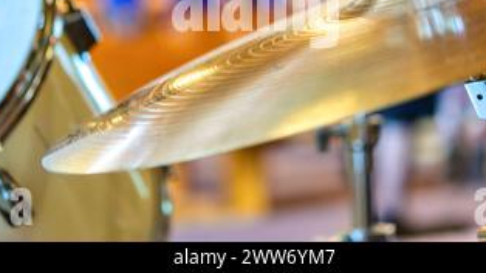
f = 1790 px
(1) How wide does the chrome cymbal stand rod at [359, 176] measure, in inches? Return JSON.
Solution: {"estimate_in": 0.9}
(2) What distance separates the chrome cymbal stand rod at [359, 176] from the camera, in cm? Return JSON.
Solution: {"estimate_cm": 161.8}
